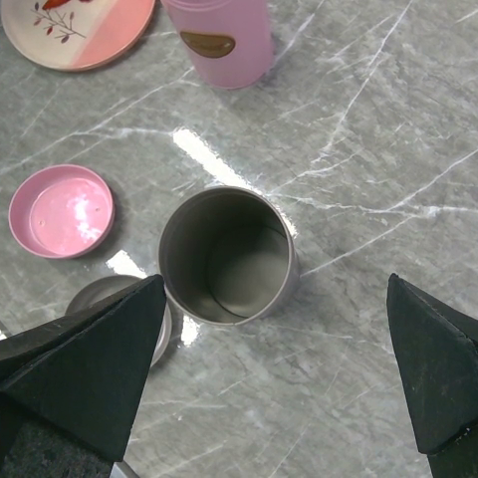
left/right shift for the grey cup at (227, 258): 0.064 m to the left
